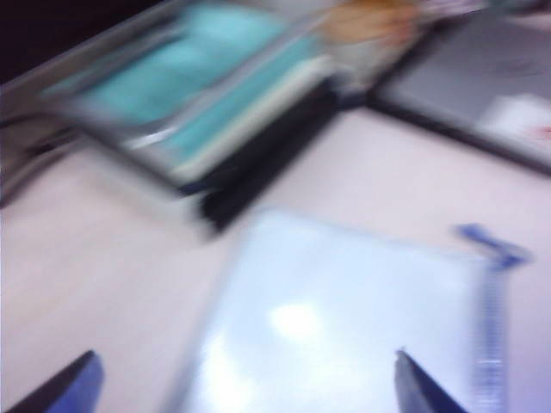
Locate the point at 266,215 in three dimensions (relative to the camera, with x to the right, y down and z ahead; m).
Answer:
(-0.018, 0.009, 0.418)

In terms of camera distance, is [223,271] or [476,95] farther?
[476,95]

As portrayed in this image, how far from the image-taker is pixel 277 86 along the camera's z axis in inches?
17.72

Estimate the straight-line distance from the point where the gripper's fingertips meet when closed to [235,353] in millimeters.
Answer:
246

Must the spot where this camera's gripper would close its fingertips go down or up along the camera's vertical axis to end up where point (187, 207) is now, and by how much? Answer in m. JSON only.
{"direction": "up", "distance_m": 0.038}

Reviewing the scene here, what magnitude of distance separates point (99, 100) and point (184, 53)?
115 mm

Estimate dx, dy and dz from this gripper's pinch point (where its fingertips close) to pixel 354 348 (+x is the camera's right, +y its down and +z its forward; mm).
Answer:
(68, 79, 228)

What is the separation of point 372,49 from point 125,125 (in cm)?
34.2

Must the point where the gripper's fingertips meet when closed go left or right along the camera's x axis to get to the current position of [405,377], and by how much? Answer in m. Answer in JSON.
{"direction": "right", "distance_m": 0.037}

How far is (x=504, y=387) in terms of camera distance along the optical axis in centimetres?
29.9

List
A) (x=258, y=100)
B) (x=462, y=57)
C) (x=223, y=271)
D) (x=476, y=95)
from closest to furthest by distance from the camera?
(x=223, y=271) → (x=258, y=100) → (x=476, y=95) → (x=462, y=57)

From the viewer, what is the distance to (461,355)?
31.6 cm

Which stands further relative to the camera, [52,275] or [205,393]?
[52,275]

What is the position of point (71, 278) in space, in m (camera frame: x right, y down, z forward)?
(-0.203, 0.068, 0.378)

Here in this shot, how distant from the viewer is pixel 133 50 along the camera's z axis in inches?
17.68

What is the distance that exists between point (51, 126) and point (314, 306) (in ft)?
1.27

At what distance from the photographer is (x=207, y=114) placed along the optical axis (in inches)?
15.11

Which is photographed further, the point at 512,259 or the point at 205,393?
the point at 512,259

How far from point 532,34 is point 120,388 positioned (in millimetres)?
729

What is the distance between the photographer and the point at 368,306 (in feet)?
1.14

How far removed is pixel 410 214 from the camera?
411 mm

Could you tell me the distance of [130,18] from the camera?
333mm

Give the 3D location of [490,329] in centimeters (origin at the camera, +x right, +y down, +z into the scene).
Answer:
(17.3, 10.2, 32.8)

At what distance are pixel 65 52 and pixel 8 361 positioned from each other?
0.847 ft

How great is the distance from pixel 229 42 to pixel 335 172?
0.656ft

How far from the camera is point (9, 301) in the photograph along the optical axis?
364 millimetres

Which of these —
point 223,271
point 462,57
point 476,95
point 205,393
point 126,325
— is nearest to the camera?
point 205,393
